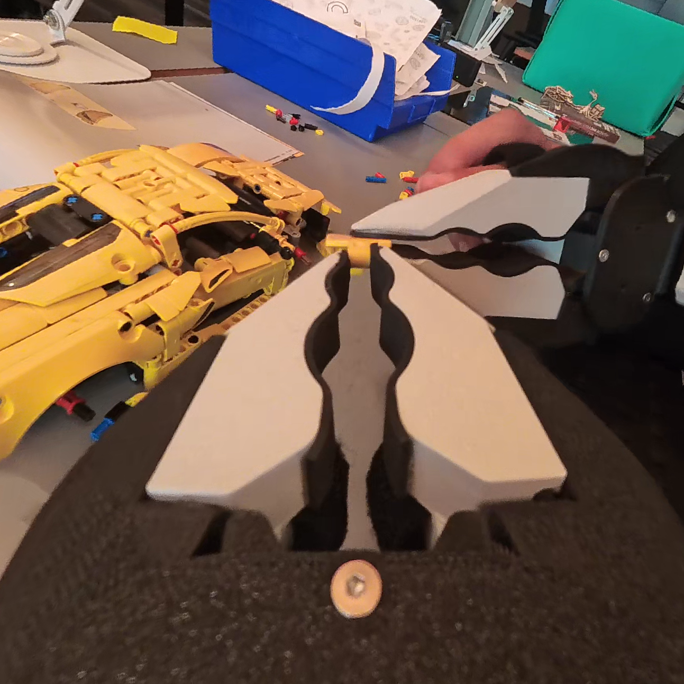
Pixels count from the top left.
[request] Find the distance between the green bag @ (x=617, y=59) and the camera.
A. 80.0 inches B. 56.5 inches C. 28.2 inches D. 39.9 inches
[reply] D.
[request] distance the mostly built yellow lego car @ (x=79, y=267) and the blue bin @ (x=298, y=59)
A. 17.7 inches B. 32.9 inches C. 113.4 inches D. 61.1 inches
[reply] A.
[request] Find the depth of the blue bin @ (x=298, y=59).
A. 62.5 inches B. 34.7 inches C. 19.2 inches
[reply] C.
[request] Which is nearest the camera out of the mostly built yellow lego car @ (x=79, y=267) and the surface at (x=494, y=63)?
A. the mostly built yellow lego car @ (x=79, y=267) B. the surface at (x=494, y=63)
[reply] A.
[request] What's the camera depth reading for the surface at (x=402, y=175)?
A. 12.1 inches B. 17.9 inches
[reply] B.
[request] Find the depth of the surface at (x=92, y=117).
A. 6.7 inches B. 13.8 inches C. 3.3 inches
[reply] B.
